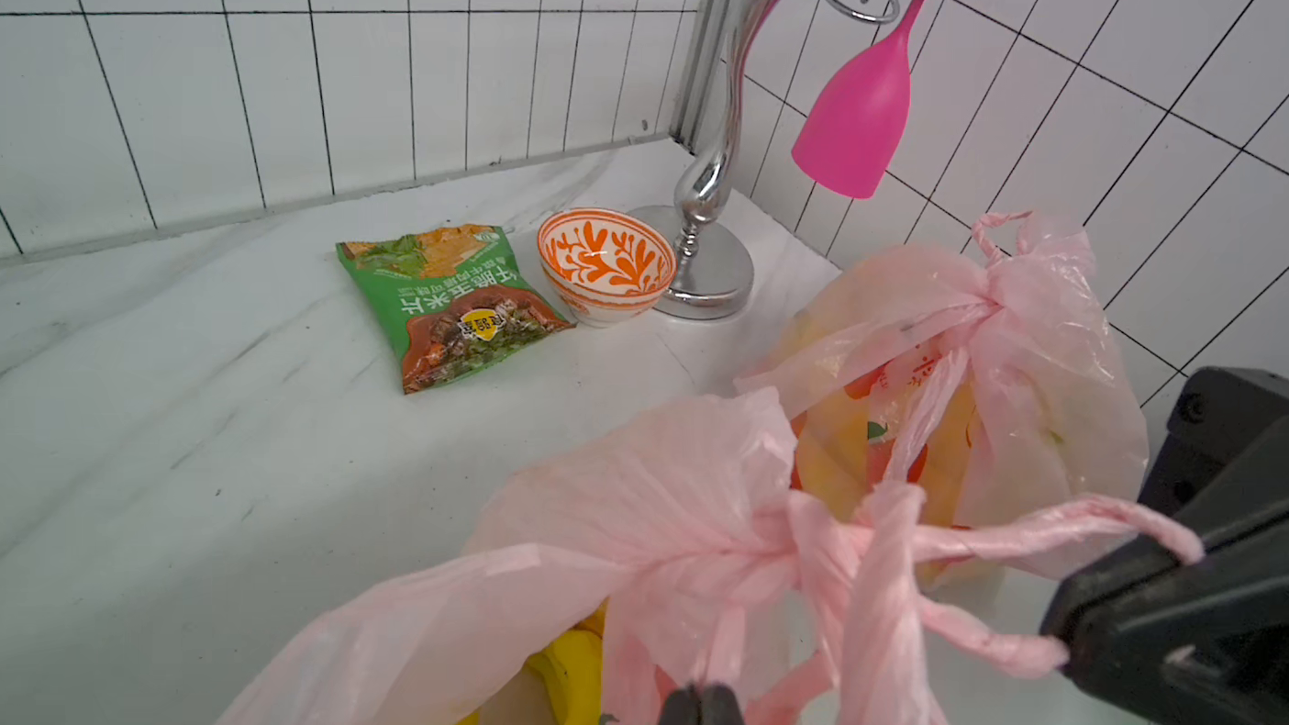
Could you tell me the width of the green snack packet at 447,291?
About 10.9 cm.

Please report the distance between the lens and the orange-patterned bowl at 606,253.
About 54.6 cm.

What is the distance between the orange-patterned bowl at 606,253 and the green snack packet at 447,291, measured point to point?
About 14.4 cm.

What's the camera depth reading for the green snack packet at 447,291?
About 46.2 cm.

